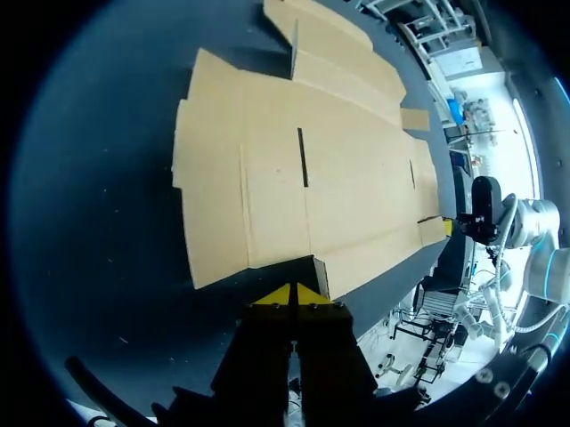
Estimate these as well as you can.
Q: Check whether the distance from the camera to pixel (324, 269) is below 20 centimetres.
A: yes
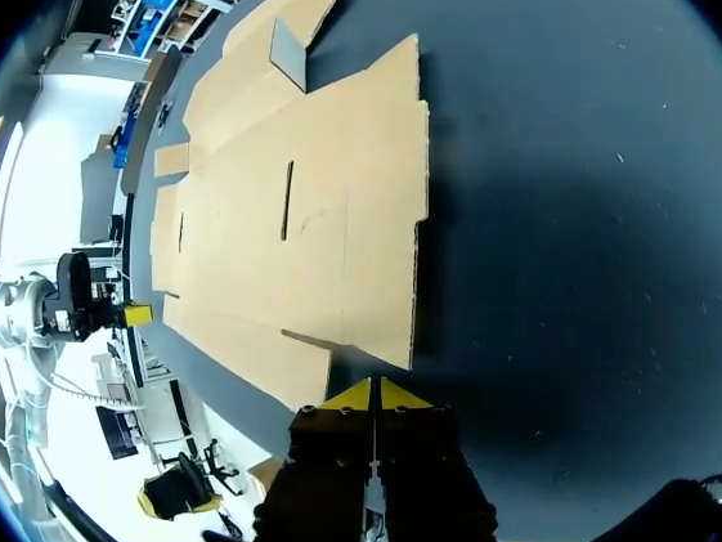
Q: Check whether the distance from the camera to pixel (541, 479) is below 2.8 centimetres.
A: no
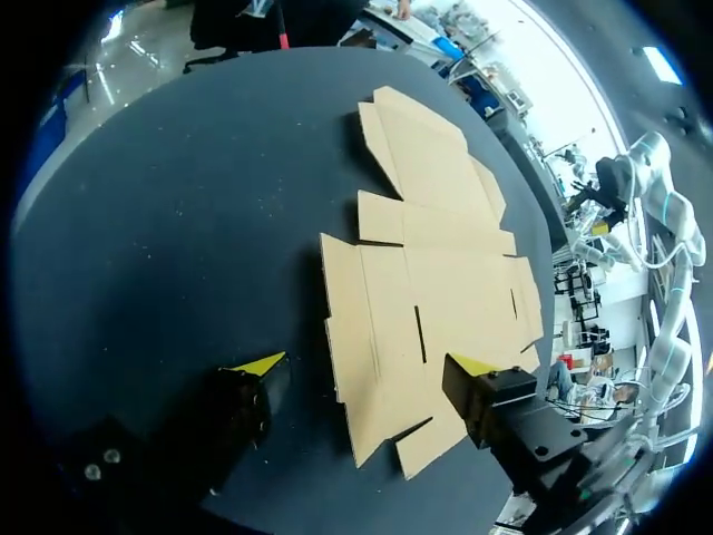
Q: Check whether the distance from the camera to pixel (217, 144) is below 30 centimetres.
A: yes
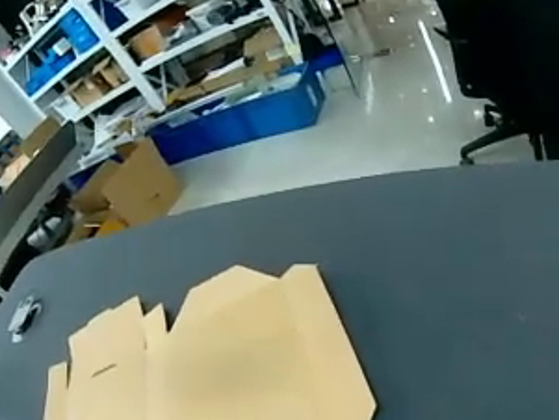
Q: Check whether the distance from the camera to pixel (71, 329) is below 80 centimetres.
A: yes
